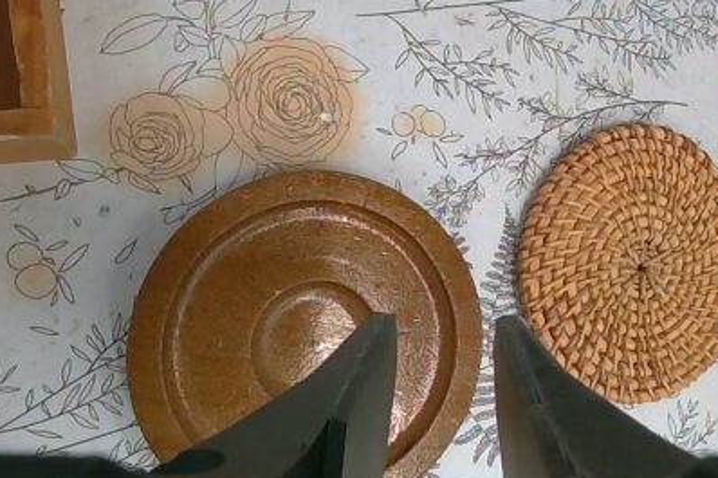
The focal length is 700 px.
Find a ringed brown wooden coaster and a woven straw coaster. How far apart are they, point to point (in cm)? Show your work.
Ringed brown wooden coaster: pixel (287, 260), depth: about 21.3 cm
Woven straw coaster: pixel (632, 246), depth: about 26.7 cm
Offset in the image plane: about 11.8 cm
Depth offset = 26.7 - 21.3 = 5.4 cm
Total distance = sqrt(offset in the image plane^2 + depth offset^2) = sqrt(11.8^2 + 5.4^2) = 13.0 cm
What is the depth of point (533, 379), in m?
0.103
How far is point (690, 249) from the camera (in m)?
0.278
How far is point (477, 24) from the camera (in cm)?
24.7
